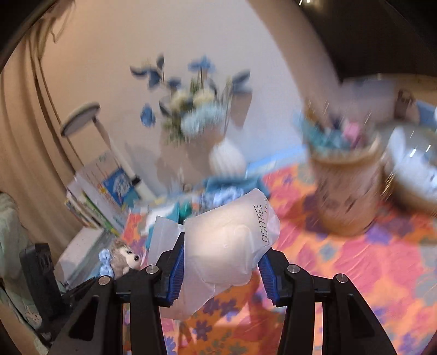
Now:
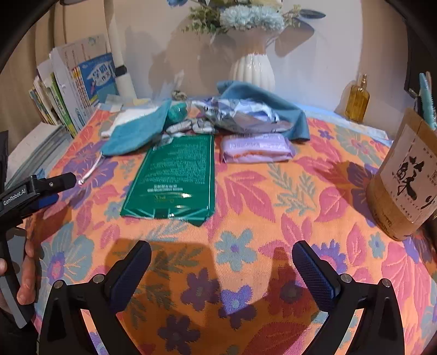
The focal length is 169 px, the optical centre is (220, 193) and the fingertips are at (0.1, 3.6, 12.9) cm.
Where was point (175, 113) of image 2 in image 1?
[184, 211]
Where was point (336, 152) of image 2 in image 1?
[297, 191]
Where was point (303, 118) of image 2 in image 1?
[260, 182]
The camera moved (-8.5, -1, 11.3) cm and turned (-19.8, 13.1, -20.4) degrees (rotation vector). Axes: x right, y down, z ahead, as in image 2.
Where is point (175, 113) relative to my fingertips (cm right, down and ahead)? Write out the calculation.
In image 1: (184, 211)
Lens distortion: too large to triangulate
Depth ≈ 22.5 cm
Right of the camera ≈ -6.8 cm
Down from the camera ≈ -12.0 cm
From the fingertips = (right, down, depth) − fingertips = (-6.8, -12.0, 22.5) − (0.1, 3.6, 12.9) = (-6.9, -15.6, 9.6) cm
If I closed now, would that point be between the fingertips? no
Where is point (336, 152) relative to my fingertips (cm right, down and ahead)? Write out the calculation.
In image 1: (297, 191)
Lens distortion: too large to triangulate
Depth ≈ 19.9 cm
Right of the camera ≈ 17.0 cm
Down from the camera ≈ -6.0 cm
From the fingertips = (right, down, depth) − fingertips = (17.0, -6.0, 19.9) − (0.1, 3.6, 12.9) = (16.9, -9.6, 7.0) cm
If I closed now, would that point be between the fingertips? no
